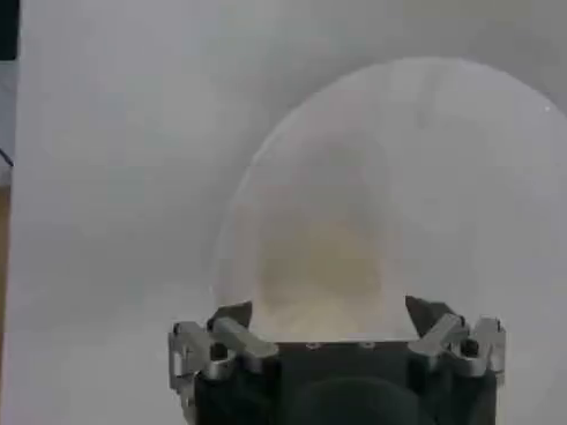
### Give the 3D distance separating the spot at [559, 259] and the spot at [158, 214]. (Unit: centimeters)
approx 30.0 centimeters

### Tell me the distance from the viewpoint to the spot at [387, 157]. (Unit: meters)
Roughly 0.263 meters from the viewpoint.

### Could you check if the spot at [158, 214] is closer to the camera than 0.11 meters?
no

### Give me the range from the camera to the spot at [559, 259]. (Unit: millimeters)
Depth: 283 millimeters.

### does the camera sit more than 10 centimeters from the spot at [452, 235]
yes

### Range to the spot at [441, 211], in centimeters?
The camera is 26.9 centimeters from the spot at [441, 211].

